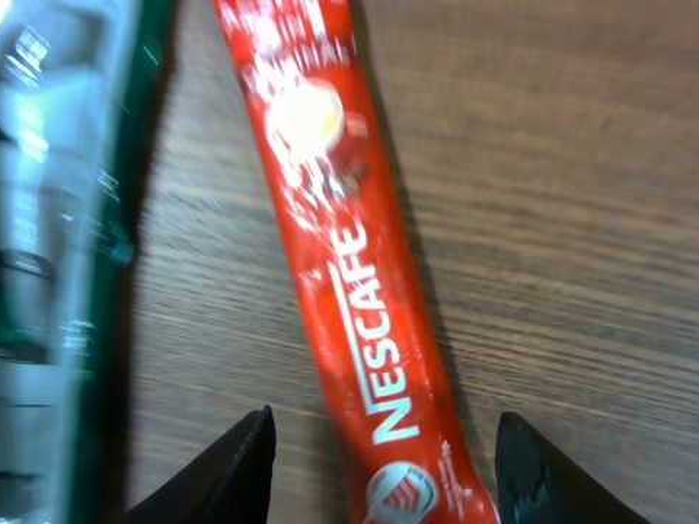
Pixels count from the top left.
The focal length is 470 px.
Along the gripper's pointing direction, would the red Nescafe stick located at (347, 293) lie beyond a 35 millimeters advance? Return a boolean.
false

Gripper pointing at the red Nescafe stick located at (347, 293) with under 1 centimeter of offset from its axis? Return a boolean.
false

